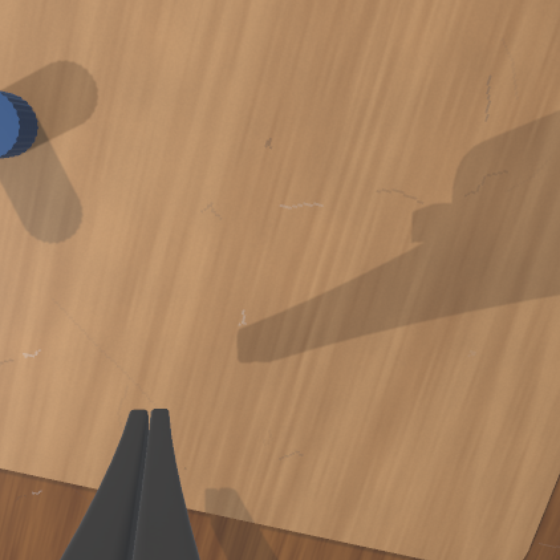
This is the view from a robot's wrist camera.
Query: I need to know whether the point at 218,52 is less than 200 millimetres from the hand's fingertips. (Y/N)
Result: Y.
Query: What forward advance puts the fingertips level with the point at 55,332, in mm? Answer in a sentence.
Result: The gripper's remaining advance to be level with the point at 55,332 is 31 millimetres.
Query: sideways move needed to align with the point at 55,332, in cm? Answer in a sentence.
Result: The left/right gap between the gripper fingers and the point at 55,332 measures 3.2 centimetres left.
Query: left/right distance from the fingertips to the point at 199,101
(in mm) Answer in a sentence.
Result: The left-right offset of the point at 199,101 with respect to the end effector is 15 millimetres right.
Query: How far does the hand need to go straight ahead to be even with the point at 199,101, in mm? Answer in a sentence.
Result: The fingertips would draw level with the point at 199,101 after a forward move of 29 millimetres.
